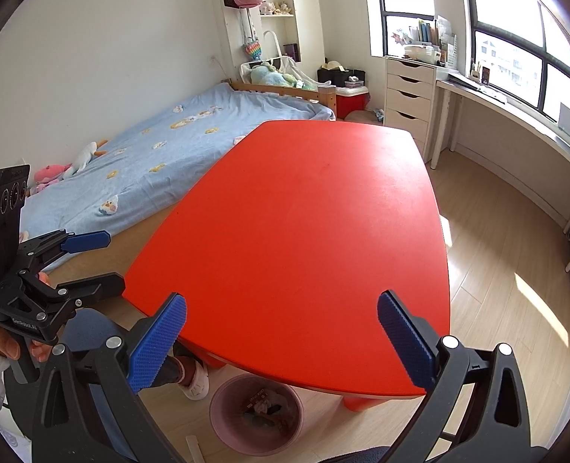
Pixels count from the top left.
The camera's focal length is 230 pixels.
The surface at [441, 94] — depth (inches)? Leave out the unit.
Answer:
36.9
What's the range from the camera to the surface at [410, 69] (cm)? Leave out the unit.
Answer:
95.4
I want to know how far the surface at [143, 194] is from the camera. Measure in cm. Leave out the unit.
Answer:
65.0
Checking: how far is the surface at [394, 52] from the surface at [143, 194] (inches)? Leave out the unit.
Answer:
93.1
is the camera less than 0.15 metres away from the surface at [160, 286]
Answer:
No.
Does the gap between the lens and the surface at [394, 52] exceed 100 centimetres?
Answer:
Yes.
